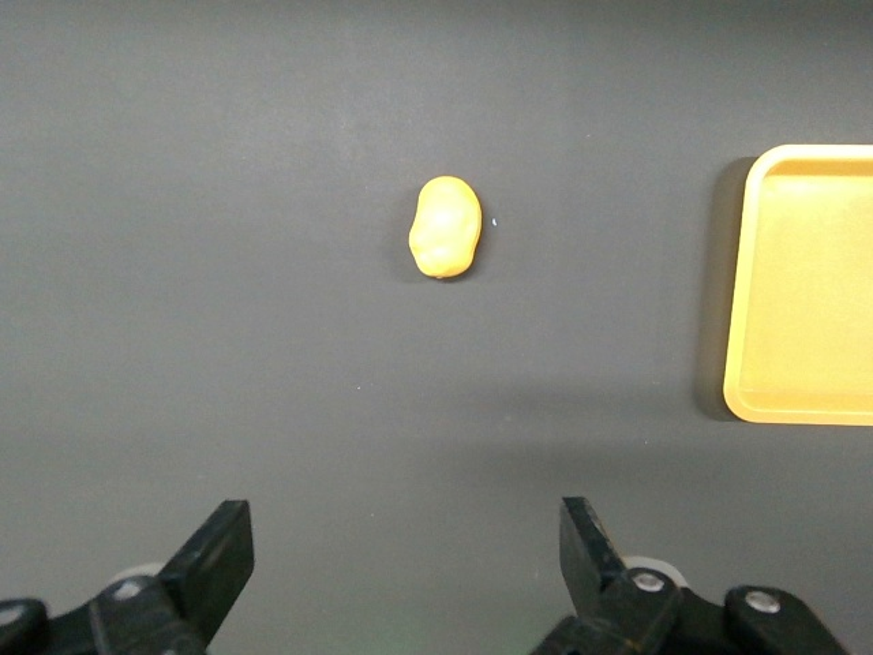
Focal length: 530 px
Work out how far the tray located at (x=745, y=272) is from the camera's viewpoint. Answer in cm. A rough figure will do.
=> 50 cm.
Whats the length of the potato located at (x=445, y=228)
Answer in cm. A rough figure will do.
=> 9 cm.
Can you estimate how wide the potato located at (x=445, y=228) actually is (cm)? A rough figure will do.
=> 6 cm.
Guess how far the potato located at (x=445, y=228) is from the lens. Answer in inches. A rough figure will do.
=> 19 in.
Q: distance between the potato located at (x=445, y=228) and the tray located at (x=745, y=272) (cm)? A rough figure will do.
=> 29 cm.
